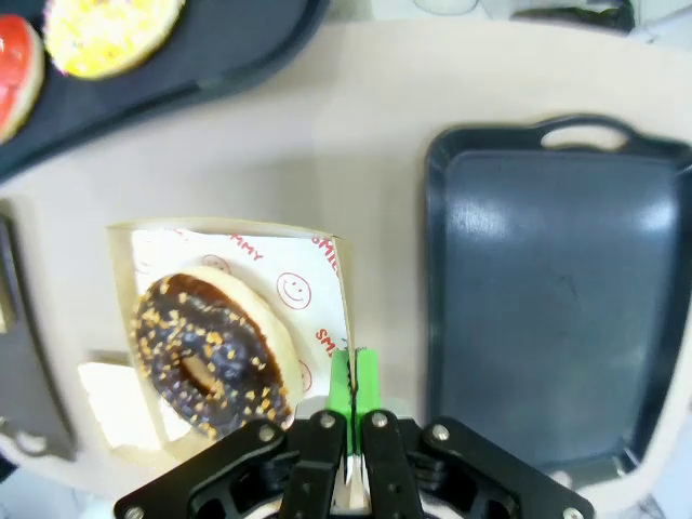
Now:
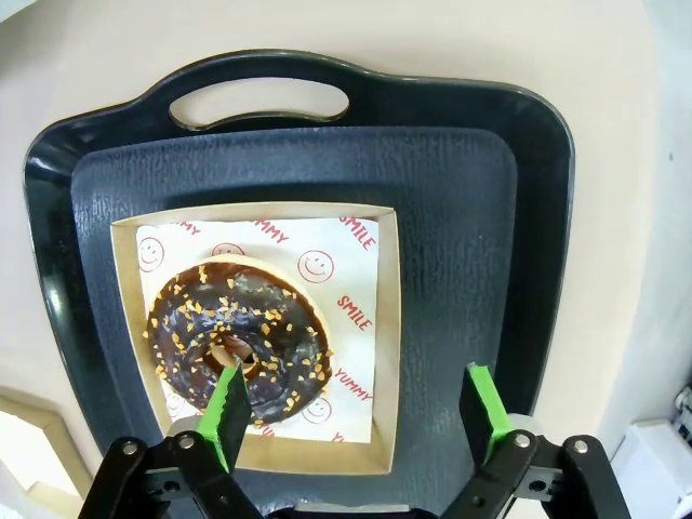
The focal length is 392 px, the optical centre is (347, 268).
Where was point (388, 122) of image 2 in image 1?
[630, 154]
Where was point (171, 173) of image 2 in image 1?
[526, 172]
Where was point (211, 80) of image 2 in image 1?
[575, 124]
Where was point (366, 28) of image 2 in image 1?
[616, 103]
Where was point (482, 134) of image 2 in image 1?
[663, 161]
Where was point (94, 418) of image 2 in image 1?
[433, 358]
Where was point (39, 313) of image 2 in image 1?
[371, 278]
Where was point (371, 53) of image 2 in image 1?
[619, 117]
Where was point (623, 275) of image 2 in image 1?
out of view
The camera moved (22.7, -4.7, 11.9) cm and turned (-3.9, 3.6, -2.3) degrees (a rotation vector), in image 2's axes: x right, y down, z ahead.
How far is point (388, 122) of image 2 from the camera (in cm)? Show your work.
Match in image 1: (630, 154)
Lens distortion: too large to triangulate
Estimated depth ≈ 17.2 cm
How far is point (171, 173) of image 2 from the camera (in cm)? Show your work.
Match in image 1: (526, 172)
Lens distortion: too large to triangulate
Estimated depth ≈ 18.5 cm
